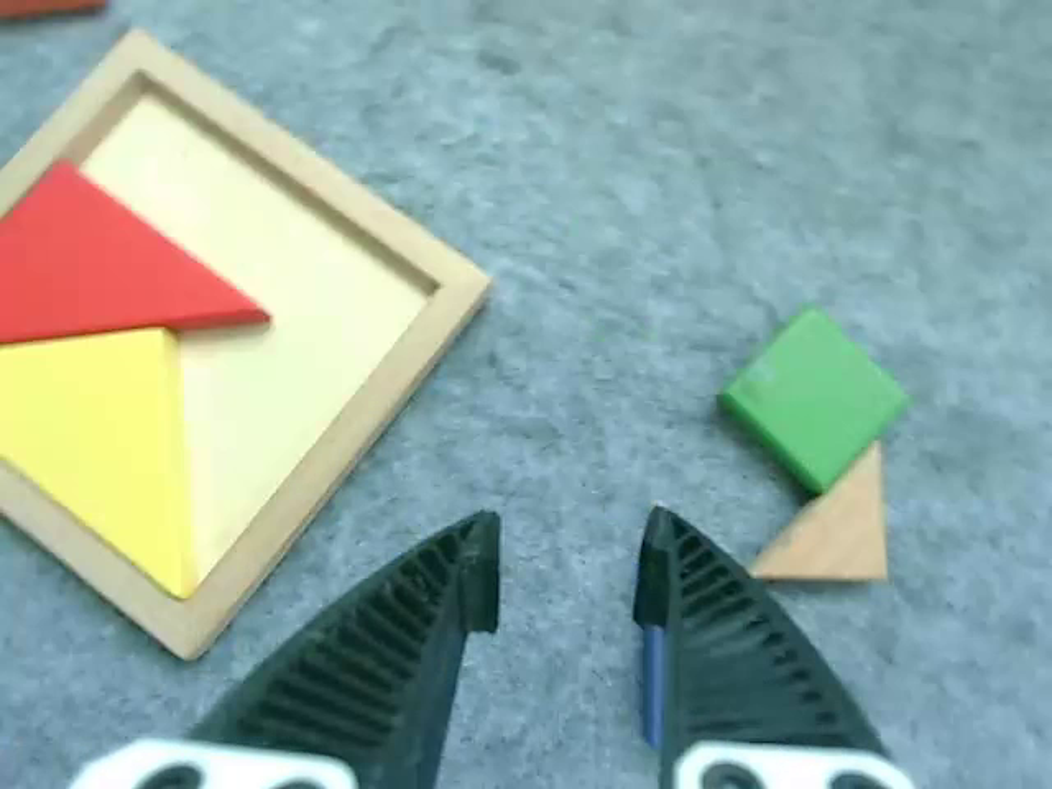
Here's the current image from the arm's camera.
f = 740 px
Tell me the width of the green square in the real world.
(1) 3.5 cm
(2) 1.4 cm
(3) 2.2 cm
1
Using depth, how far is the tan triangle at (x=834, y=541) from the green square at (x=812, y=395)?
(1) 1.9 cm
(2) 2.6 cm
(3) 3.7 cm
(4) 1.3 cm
3
